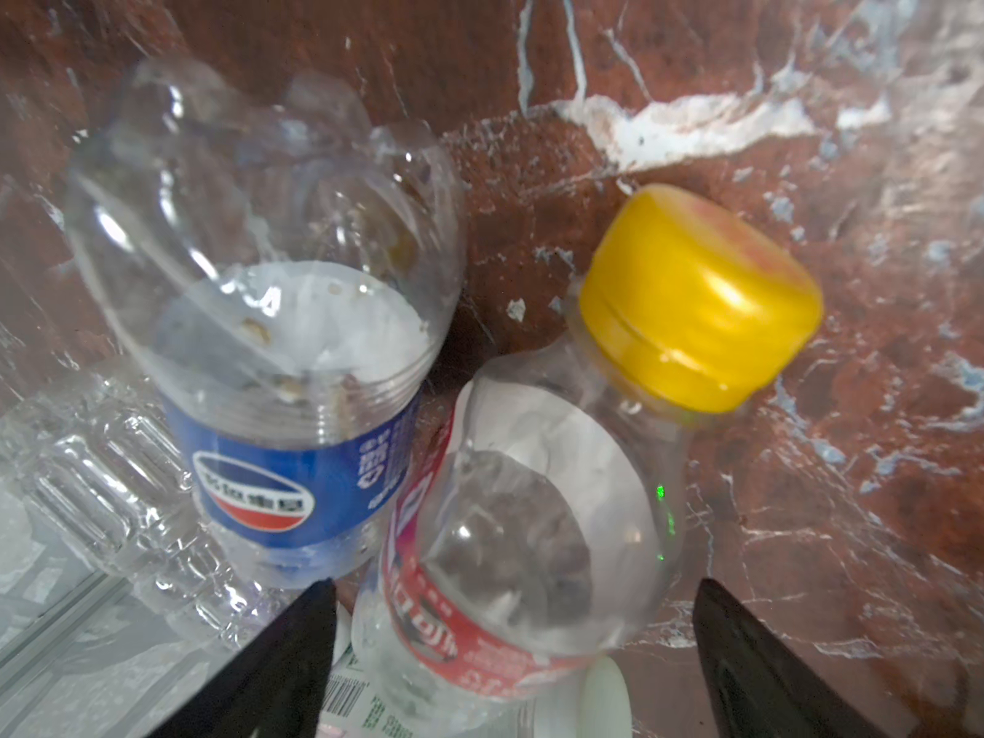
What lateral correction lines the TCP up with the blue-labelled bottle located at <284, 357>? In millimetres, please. left by 37 millimetres
